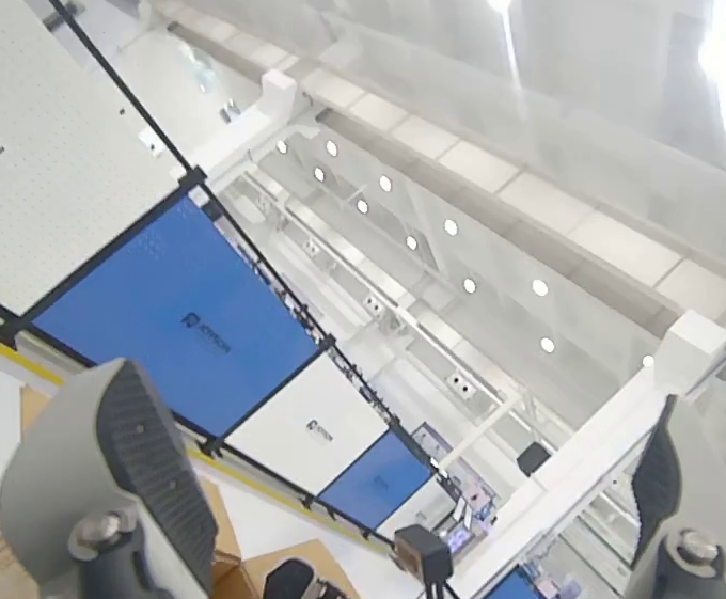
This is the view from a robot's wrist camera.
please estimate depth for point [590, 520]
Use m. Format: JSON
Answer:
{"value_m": 6.97}
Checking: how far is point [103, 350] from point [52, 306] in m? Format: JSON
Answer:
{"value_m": 0.35}
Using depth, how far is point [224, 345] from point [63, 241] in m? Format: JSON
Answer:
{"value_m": 1.04}
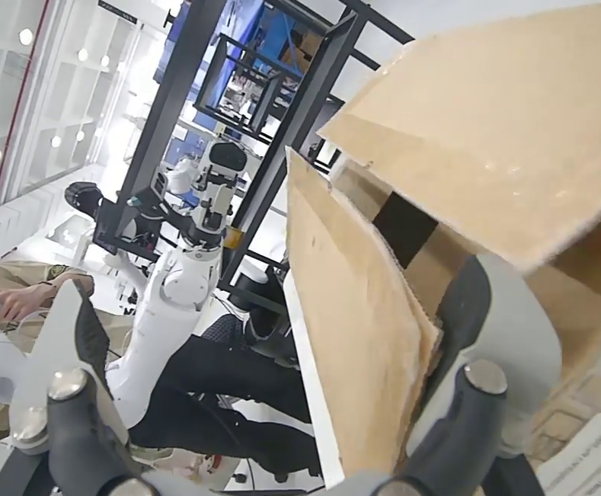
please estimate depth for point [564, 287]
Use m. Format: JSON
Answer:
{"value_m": 0.13}
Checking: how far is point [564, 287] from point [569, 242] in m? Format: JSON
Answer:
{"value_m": 0.04}
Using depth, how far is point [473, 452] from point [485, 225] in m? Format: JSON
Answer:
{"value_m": 0.07}
